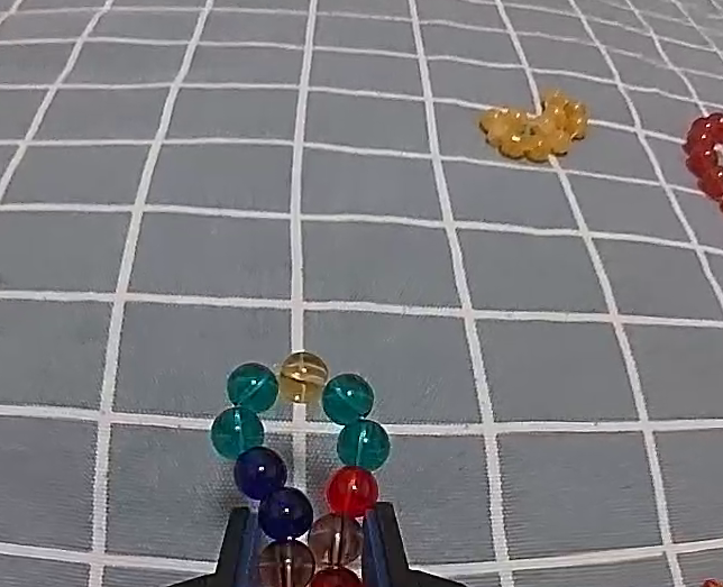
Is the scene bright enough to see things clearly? Yes, the scene is lit well enough to make out the objects and their colours.
Tell me the distance from the viewpoint to point x=278, y=10. approximately 12.3 inches
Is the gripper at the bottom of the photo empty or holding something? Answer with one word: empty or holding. Holding
Point x=127, y=528 or the grey checked bedspread seen at x=90, y=137, farther from camera? the grey checked bedspread seen at x=90, y=137
Judging from the image, how far is point x=278, y=10 from the grey checked bedspread seen at x=90, y=137? approximately 5.0 inches
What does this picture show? A gripper holds a multicoloured string of beads above a grey cloth with white grid lines, with yellow and red beaded items lying further away.
Point x=593, y=320 vs point x=382, y=421: is the first one farther from the camera? yes
